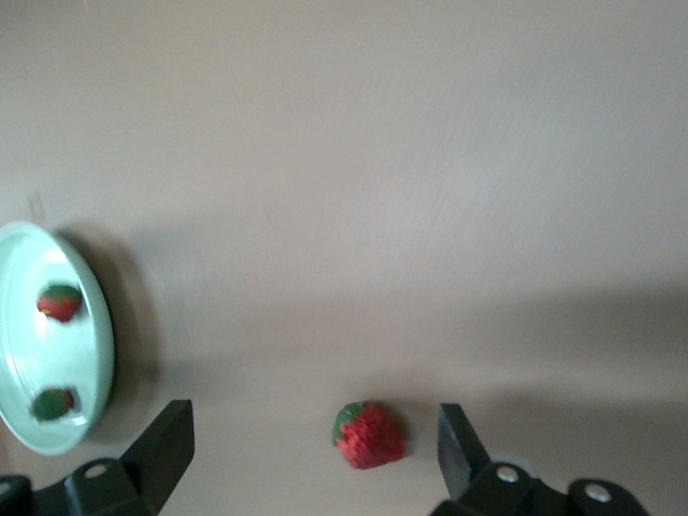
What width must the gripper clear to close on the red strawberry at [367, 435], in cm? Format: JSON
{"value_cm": 3.5}

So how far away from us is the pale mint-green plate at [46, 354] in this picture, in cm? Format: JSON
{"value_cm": 38.6}

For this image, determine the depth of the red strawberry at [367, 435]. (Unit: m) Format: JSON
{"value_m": 0.219}

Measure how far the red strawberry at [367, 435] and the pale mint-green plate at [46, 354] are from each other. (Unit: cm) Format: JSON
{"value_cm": 33.6}

